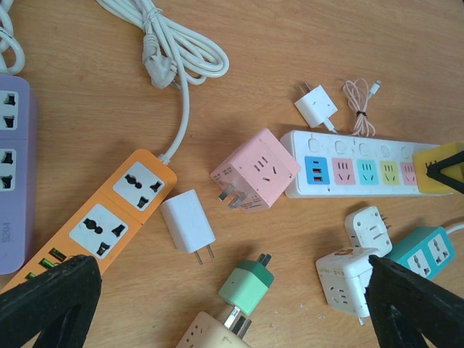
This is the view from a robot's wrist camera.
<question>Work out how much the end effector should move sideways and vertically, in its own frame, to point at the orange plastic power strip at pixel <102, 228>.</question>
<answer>left by 0.108 m, down by 0.072 m</answer>
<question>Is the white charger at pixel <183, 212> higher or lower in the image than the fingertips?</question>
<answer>higher</answer>
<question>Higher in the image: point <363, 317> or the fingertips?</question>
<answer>the fingertips</answer>
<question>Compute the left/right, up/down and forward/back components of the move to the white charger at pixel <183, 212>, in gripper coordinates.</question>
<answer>left by 0.043 m, down by 0.066 m, forward by 0.134 m</answer>
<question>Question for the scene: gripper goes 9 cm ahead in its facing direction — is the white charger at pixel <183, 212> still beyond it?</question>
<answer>yes</answer>
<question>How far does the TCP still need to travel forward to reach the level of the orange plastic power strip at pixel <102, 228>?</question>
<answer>0.118 m</answer>
